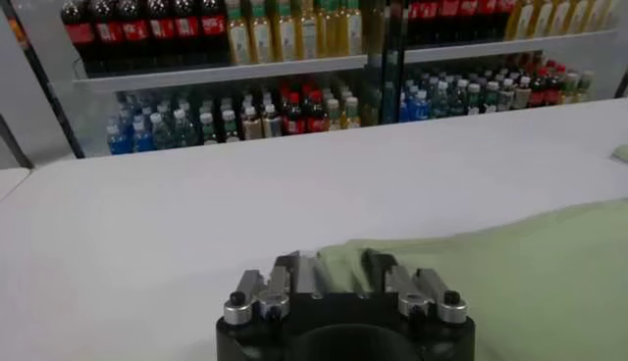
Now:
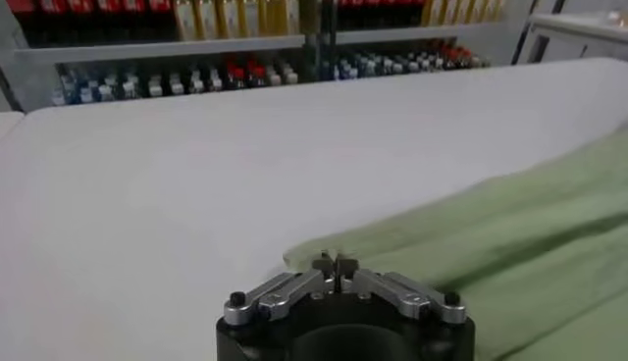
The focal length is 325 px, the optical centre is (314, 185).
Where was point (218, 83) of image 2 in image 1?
[270, 109]
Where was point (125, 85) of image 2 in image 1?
[176, 113]
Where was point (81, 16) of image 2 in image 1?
[137, 43]
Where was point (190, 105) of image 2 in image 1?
[230, 161]
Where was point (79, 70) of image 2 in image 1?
[137, 96]
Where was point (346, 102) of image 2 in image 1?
[443, 157]
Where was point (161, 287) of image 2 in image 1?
out of view
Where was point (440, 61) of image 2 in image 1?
[525, 79]
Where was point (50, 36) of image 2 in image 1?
[107, 65]
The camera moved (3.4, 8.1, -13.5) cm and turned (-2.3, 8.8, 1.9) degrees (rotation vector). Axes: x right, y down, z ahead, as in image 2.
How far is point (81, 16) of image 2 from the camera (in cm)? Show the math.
Match in image 1: (137, 43)
Lens distortion: small
With the camera's turn undone = (137, 43) rotated by (2.3, -8.8, -1.9) degrees = (56, 18)
Parallax in x = 56 - 81 = -25 px
Pixels from centre = 56 - 314 = -258 px
Depth = (focal length · move right - pixels from centre · move ahead) / parallax = (325 · 3.4 - (-258) · (-13.5)) / (-25) = (1105 - 3483) / (-25) = -2378 / (-25) = 95.1 cm
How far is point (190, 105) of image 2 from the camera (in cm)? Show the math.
Match in image 1: (230, 161)
Lens distortion: small
With the camera's turn undone = (230, 161) rotated by (2.3, -8.8, -1.9) degrees = (173, 150)
Parallax in y = 150 - 105 = 45 px
Pixels from centre = 150 - 185 = -35 px
Depth = (focal length · move down - pixels from centre · move ahead) / parallax = (325 · 8.1 - (-35) · (-13.5)) / 45 = (2632.5 - 472.5) / 45 = 2160 / 45 = 48.0 cm
